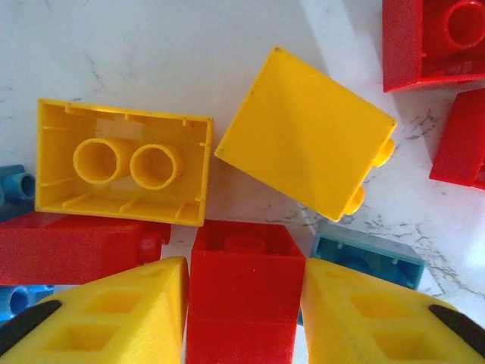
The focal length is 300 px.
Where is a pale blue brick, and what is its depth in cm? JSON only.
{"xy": [371, 258], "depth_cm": 9.9}
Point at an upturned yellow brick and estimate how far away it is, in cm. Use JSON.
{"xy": [121, 161], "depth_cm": 8.4}
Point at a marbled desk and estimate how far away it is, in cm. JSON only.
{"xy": [151, 45], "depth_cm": 10.1}
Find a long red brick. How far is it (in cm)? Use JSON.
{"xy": [68, 249], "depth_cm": 7.9}
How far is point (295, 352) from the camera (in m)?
0.120
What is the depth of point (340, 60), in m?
0.105
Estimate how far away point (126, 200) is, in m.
0.097
